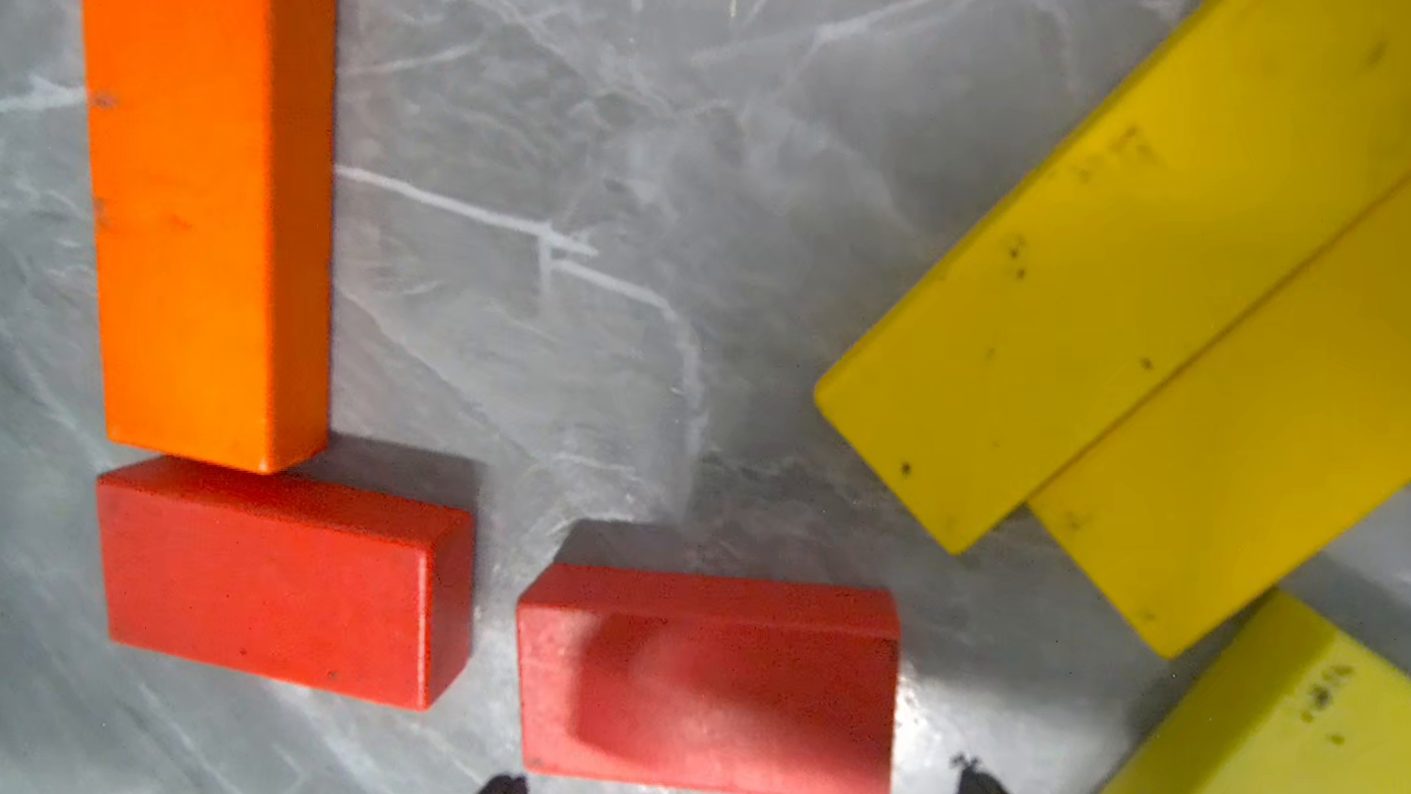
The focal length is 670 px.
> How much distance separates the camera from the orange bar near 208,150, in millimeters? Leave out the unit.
96
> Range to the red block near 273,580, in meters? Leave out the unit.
0.110
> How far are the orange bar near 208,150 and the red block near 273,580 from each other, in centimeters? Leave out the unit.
6.2
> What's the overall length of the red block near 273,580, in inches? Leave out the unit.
2.4
